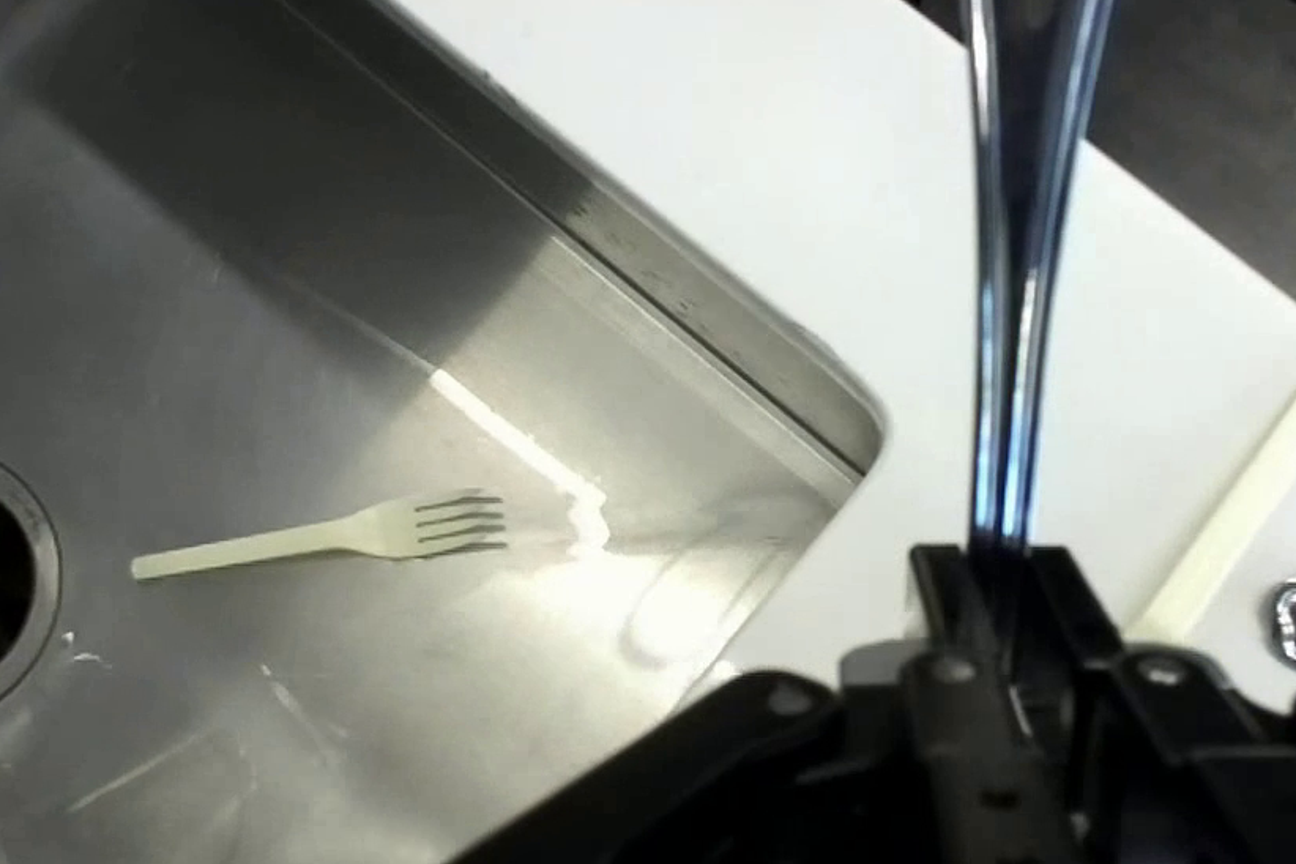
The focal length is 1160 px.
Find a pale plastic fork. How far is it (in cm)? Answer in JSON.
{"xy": [421, 525], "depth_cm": 46.1}
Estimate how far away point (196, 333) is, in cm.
47.3
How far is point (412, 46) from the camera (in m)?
0.326
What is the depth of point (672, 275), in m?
0.373
